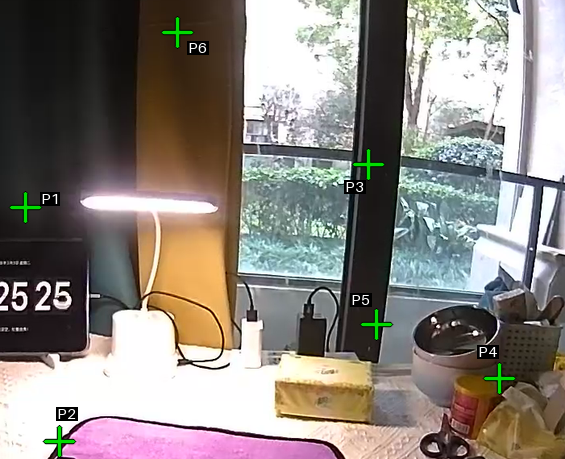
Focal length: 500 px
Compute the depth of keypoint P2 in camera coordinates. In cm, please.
46.7 centimetres.
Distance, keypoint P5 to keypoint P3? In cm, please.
Best guess: 27.4 centimetres.
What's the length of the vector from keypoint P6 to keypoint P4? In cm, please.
About 64.2 centimetres.
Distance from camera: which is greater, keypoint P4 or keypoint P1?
My answer is keypoint P1.
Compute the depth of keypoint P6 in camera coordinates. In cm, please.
It's roughly 64.1 centimetres from the lens.
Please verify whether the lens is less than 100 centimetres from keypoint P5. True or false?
true
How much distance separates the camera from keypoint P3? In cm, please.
The depth is 81.6 centimetres.
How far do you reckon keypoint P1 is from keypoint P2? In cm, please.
My estimate is 41.4 centimetres.
